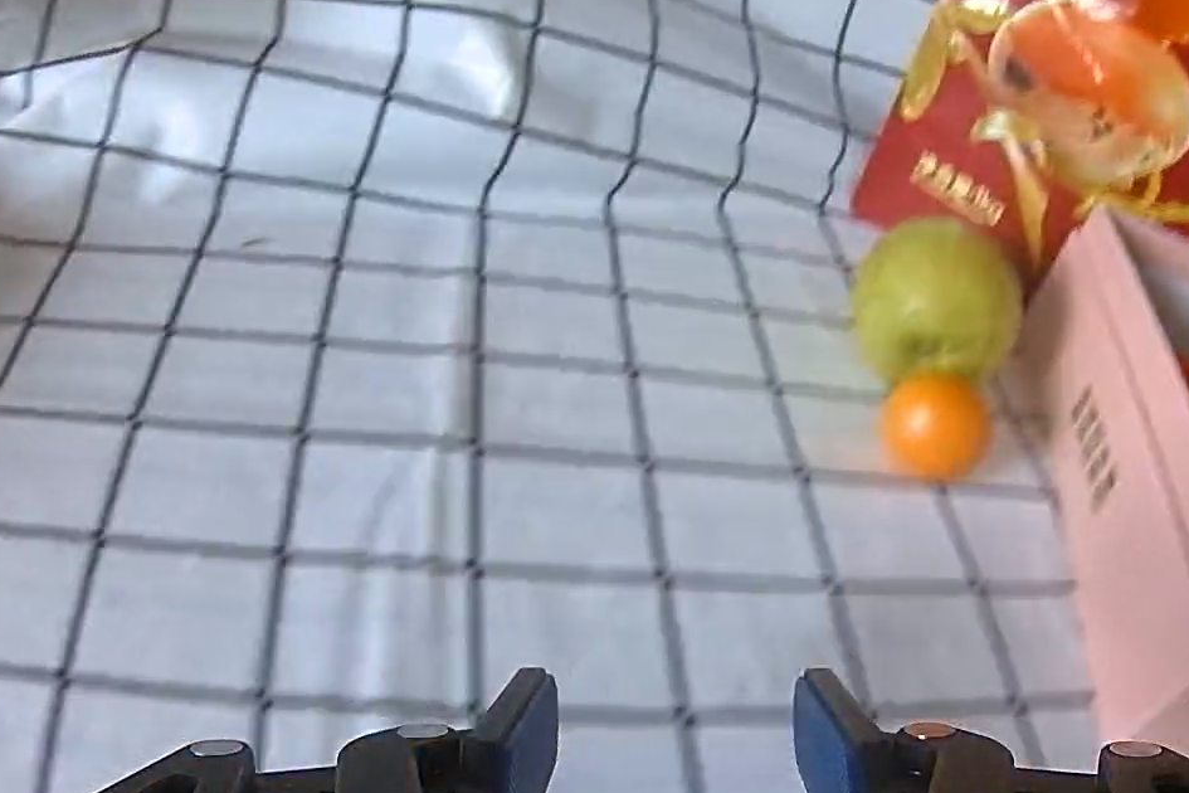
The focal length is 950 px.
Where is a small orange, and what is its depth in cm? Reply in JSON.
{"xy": [930, 423], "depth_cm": 27.2}
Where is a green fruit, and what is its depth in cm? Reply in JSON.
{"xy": [936, 298], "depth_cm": 27.9}
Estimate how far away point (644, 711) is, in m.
0.207
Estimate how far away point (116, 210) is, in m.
0.269
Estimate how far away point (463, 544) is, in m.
0.225
